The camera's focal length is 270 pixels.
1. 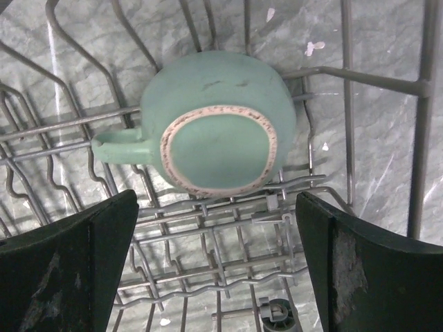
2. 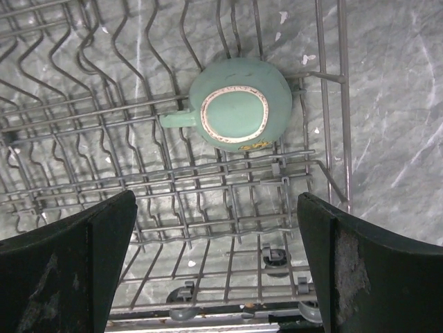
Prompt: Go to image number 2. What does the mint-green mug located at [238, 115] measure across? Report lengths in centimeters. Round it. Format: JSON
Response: {"estimate_cm": 9}

